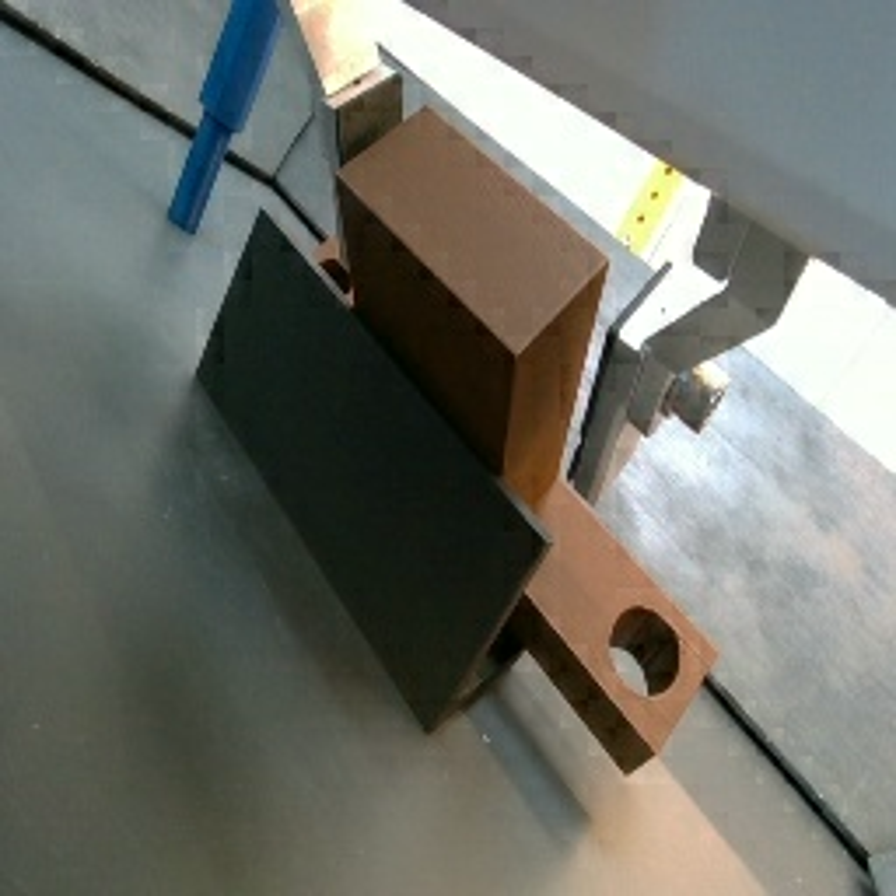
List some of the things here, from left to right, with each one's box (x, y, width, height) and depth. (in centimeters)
1. blue plastic rod: [168, 0, 116, 234]; 25.2 cm
2. black rectangular plate: [200, 214, 350, 514]; 13.9 cm
3. yellow perforated strip: [616, 161, 66, 95]; 51.2 cm

